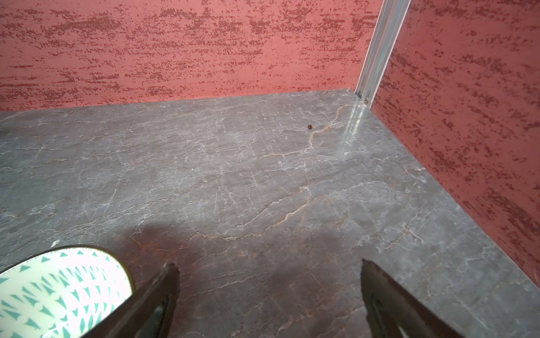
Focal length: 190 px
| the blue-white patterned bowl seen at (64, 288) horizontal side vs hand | Left |
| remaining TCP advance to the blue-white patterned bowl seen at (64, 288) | 0.9 in |
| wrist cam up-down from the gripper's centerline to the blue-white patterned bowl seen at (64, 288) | 1.9 in down |
